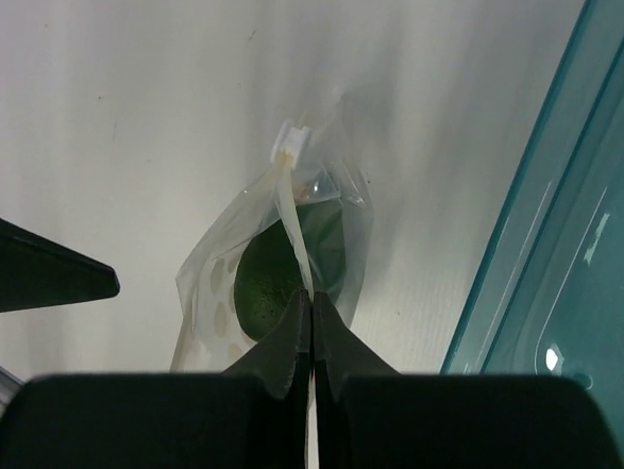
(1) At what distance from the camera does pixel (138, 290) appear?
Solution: ~0.366 m
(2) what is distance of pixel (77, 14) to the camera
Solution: ~0.348 m
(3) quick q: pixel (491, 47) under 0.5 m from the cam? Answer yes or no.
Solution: yes
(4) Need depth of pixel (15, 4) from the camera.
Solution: ~0.386 m
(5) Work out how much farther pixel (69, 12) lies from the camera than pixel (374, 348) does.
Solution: ~0.090 m
